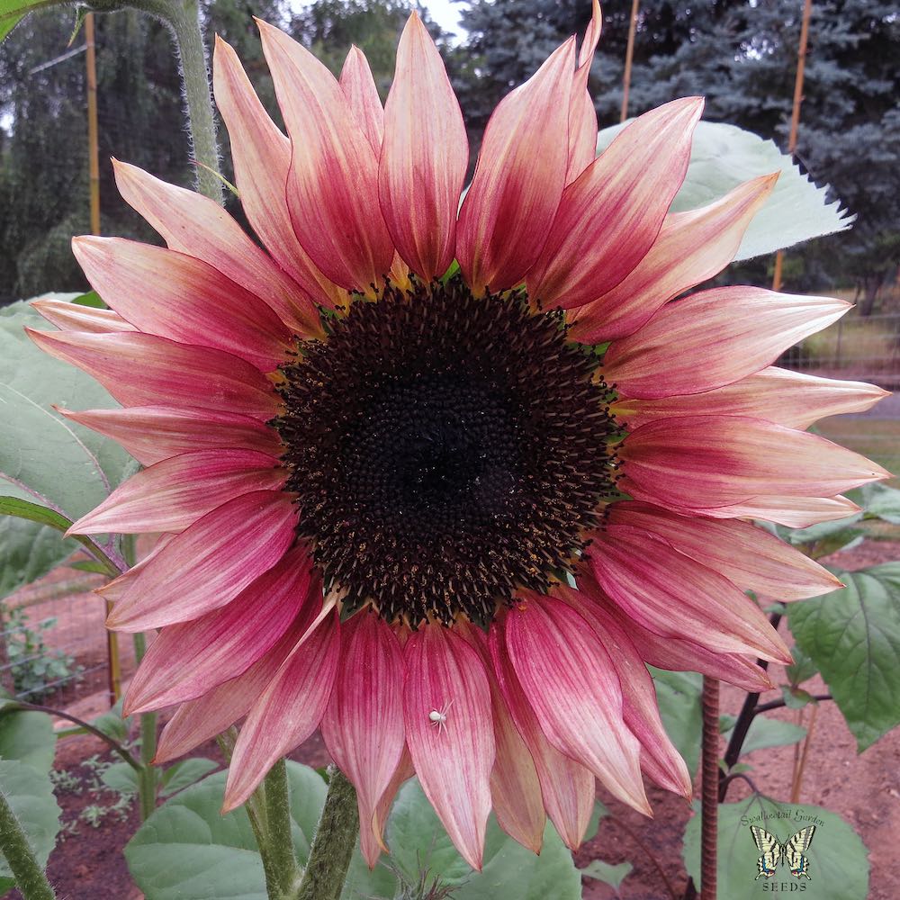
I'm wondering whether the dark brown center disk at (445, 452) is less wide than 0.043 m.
No
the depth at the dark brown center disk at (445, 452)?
36.6 cm
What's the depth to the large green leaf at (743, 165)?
39.3 cm
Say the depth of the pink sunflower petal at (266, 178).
32.9 cm
